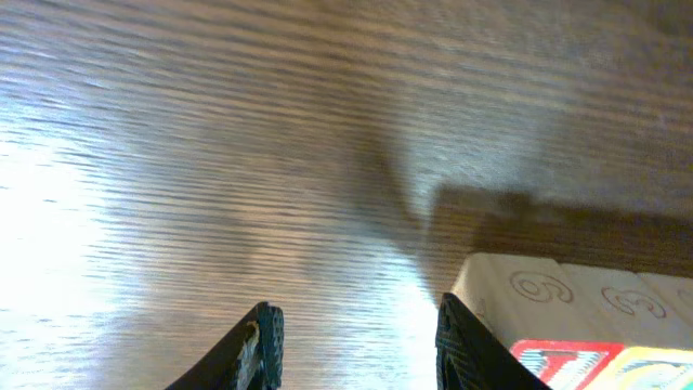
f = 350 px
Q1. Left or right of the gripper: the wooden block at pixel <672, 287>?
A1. right

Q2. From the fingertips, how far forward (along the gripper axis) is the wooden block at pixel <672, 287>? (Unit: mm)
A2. 19

